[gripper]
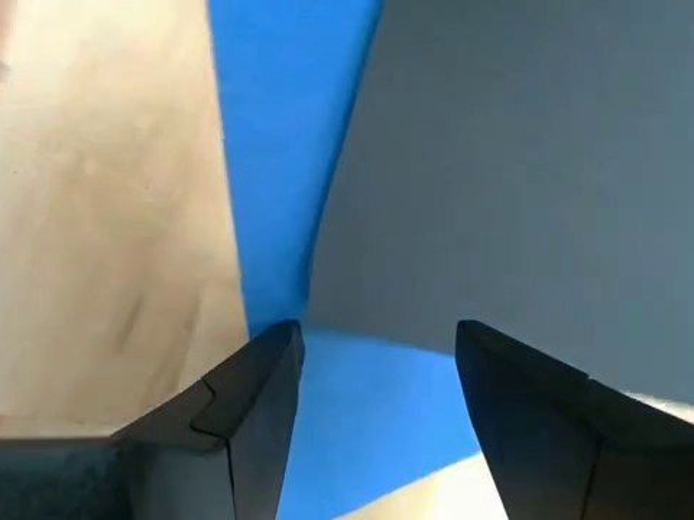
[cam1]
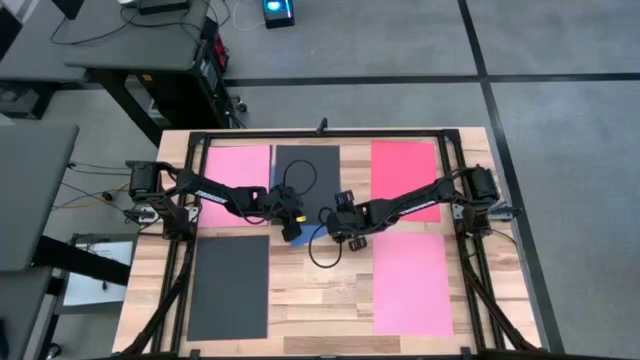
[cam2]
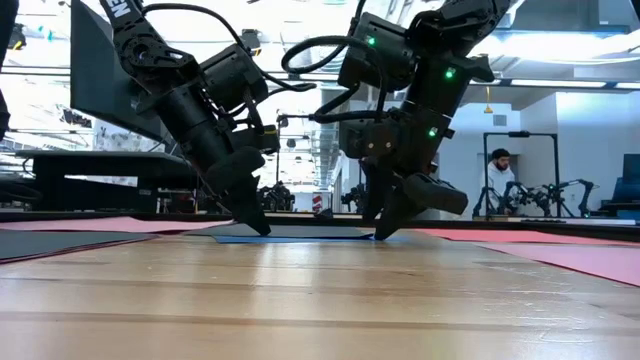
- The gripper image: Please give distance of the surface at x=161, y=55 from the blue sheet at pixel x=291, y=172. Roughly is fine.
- roughly 0.03 meters
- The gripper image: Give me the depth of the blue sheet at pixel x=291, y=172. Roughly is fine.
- roughly 0.11 meters
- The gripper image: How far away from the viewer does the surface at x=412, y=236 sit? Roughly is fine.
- roughly 0.12 meters
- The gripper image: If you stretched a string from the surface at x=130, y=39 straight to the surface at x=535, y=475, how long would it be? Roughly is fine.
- roughly 0.10 meters
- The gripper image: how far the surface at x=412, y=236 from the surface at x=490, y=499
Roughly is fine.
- roughly 0.09 meters
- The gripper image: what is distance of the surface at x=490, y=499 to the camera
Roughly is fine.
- roughly 0.15 meters
